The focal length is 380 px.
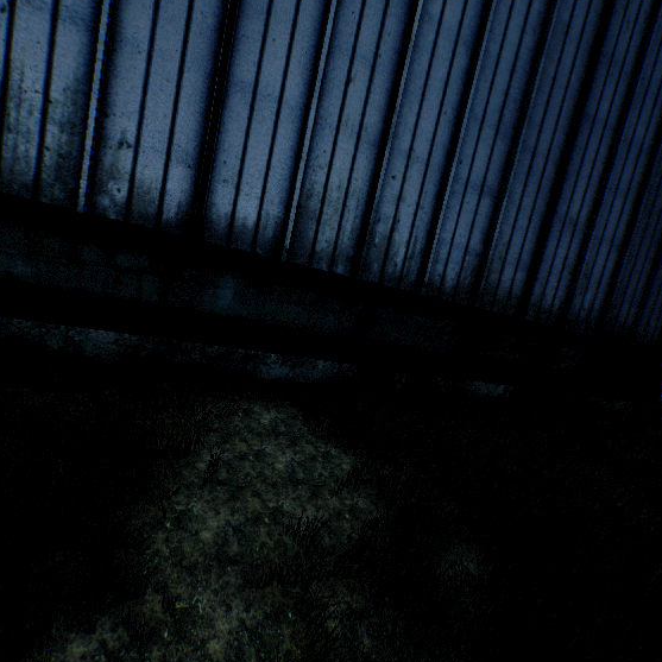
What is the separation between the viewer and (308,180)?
250 inches

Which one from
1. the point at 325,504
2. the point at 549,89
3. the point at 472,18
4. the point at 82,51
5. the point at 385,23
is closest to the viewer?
the point at 325,504

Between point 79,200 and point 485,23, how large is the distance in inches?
295

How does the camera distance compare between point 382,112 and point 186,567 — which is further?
point 382,112

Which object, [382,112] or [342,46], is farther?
[382,112]

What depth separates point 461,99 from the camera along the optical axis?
7280 mm

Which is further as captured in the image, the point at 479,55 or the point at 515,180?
the point at 515,180

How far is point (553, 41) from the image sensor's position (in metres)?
7.90

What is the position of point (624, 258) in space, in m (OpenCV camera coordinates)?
(7.30, -1.79, 9.83)

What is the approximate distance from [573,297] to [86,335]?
400 inches

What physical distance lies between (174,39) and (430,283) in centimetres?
568

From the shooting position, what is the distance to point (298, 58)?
5.99 meters

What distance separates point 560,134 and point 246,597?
10000 millimetres

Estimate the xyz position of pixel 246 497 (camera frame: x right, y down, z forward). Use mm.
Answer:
(-969, 1899, 4233)

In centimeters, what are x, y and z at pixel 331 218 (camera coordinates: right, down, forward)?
(-2, -193, 663)

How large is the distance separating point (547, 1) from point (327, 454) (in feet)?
30.8

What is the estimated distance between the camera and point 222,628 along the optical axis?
9.52 ft

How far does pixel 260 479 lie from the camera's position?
4568 millimetres

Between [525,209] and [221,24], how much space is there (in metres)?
6.63

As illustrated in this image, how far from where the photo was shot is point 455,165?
7.33 m

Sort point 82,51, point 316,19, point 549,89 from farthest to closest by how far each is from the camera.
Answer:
1. point 549,89
2. point 316,19
3. point 82,51

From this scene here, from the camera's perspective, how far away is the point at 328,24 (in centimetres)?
596

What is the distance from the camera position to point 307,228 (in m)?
6.49
